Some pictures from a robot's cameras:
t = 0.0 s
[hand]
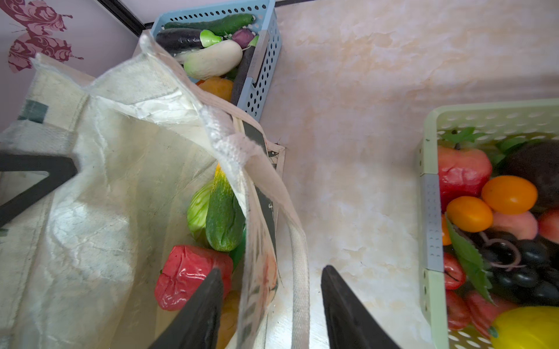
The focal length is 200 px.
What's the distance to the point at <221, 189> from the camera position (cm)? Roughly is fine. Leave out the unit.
22
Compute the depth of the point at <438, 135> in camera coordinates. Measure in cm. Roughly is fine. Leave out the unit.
22
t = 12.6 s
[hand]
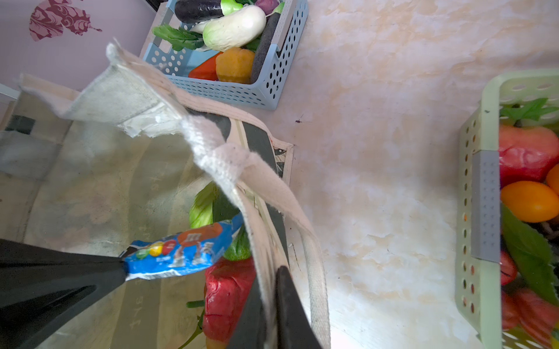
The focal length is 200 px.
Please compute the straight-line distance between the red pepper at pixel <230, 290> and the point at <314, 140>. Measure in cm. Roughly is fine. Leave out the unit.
22
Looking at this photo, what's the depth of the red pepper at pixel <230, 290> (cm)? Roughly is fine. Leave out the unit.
18
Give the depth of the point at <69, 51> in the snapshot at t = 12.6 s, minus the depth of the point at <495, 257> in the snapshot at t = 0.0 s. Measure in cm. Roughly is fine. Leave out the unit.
32
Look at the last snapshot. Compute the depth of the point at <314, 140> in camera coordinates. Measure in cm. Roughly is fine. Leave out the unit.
30
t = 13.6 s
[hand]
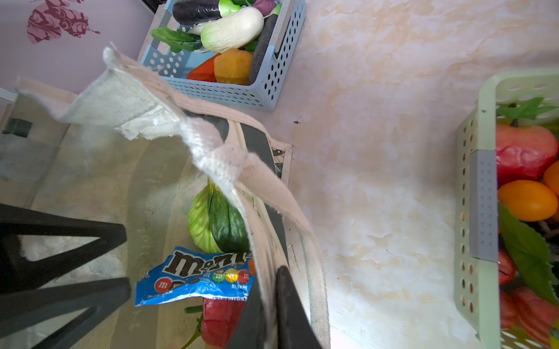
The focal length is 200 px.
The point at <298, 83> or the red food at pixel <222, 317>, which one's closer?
red food at pixel <222, 317>
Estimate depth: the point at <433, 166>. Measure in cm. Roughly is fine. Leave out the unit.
24
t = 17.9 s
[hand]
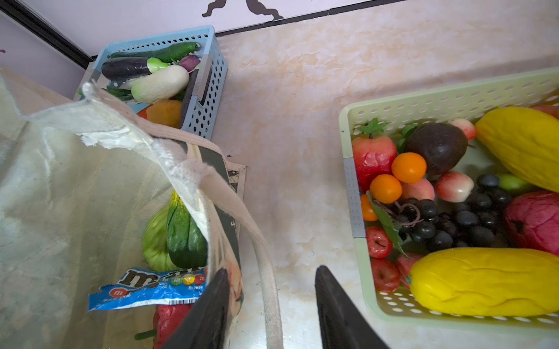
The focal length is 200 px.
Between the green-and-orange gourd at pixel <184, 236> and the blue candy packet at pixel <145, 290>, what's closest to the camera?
blue candy packet
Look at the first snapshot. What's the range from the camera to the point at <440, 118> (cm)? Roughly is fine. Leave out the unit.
20
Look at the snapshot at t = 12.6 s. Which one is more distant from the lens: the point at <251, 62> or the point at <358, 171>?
point at <251, 62>
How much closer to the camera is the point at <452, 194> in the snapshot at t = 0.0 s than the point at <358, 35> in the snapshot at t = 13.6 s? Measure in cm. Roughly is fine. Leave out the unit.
11
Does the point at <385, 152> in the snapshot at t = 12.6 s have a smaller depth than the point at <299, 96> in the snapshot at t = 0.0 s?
Yes.
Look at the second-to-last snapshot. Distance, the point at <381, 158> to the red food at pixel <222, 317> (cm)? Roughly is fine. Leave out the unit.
25
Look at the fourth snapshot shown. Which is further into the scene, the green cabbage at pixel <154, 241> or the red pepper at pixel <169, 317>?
green cabbage
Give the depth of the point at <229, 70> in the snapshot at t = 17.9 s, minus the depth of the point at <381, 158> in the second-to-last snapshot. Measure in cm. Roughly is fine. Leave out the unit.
17
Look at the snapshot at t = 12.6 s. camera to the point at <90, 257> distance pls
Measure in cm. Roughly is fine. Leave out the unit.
13
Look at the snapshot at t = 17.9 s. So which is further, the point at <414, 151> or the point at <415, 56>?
point at <415, 56>
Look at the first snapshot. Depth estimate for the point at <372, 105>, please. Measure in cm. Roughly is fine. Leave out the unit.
30
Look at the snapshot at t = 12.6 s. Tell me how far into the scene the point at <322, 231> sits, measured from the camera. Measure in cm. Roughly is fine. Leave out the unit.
27
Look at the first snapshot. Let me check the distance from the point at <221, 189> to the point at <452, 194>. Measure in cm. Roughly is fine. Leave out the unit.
25
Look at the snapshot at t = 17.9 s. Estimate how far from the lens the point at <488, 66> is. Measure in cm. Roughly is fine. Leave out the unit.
29
